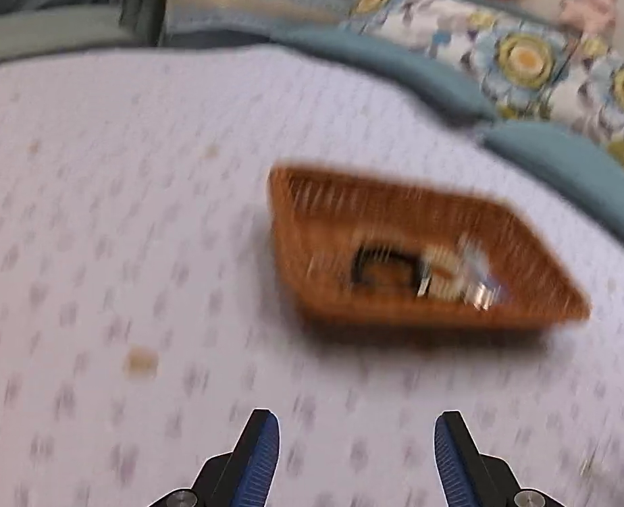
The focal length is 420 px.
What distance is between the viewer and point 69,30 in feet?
3.56

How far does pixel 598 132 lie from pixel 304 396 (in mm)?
990

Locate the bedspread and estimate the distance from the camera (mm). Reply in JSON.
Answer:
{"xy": [99, 229], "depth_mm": 327}

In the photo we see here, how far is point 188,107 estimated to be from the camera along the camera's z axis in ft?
2.02

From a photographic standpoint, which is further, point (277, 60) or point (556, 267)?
point (277, 60)

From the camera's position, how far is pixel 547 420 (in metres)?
0.28

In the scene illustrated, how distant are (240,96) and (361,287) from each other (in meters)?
0.53

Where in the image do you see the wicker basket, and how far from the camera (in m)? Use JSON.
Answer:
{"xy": [518, 229], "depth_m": 0.431}

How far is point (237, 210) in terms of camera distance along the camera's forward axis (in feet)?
1.35

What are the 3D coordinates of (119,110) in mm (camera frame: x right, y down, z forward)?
(-289, -219, 552)

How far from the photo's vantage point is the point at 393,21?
44.51 inches

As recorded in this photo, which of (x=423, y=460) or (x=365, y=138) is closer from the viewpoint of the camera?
(x=423, y=460)

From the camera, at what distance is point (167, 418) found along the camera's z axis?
20.9 centimetres

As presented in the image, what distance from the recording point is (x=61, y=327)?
0.23m

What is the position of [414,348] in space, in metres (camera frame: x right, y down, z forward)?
(0.081, 0.075, 0.318)

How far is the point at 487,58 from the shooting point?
978 millimetres

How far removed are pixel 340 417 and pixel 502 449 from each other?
12.4 cm

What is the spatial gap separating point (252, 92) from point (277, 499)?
722mm

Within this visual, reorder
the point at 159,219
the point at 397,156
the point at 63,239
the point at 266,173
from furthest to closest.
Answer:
the point at 397,156, the point at 266,173, the point at 159,219, the point at 63,239
